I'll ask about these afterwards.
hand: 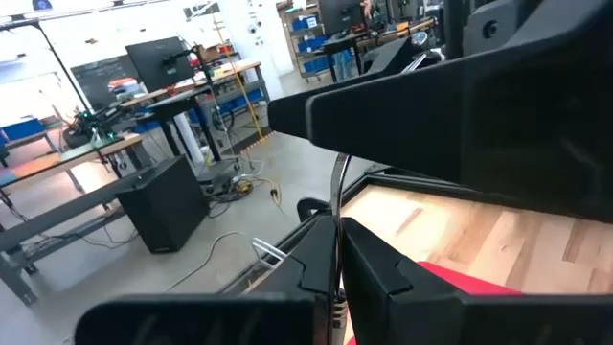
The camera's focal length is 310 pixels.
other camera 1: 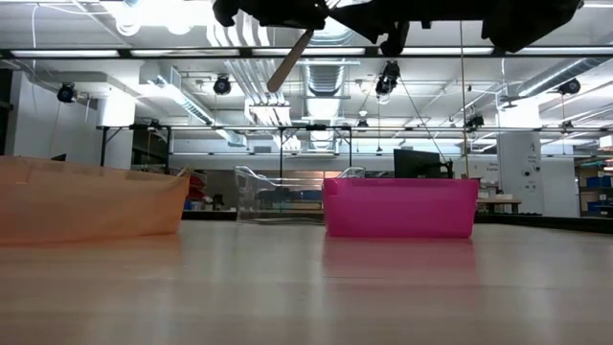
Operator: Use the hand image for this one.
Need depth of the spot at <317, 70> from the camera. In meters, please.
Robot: 5.80 meters
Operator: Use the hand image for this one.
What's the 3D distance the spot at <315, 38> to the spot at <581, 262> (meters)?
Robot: 5.79 meters
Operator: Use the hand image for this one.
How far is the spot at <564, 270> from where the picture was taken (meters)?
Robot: 0.37 meters
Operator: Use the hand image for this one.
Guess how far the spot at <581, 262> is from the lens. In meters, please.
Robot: 0.37 meters
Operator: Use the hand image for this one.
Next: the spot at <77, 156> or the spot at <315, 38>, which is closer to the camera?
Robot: the spot at <77, 156>
